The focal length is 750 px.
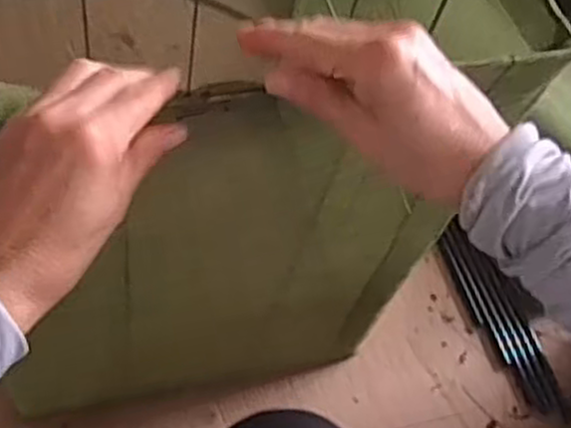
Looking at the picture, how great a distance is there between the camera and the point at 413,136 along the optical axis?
0.345m

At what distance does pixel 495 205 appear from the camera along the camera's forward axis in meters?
0.336

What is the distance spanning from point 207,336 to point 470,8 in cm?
48.1

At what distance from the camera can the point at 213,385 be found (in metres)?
0.880

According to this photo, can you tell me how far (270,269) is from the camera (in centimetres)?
89.4

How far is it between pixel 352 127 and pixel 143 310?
543 mm

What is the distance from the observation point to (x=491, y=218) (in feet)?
1.111

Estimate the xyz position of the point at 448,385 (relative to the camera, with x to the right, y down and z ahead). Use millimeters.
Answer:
(189, 199, 943)

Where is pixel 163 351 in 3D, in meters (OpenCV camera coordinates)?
(-0.139, 0.153, 0.856)

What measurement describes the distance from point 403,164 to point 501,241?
54 millimetres

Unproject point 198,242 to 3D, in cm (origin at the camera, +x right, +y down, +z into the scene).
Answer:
(-10.2, 3.1, 86.8)

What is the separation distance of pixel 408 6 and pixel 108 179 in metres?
0.408

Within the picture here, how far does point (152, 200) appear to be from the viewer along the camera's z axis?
843 millimetres

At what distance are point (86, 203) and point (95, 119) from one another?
3.8 cm

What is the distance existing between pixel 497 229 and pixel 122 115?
6.87 inches

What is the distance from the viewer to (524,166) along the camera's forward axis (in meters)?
0.335

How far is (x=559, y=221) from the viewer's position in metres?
0.332

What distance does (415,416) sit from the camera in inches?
36.34
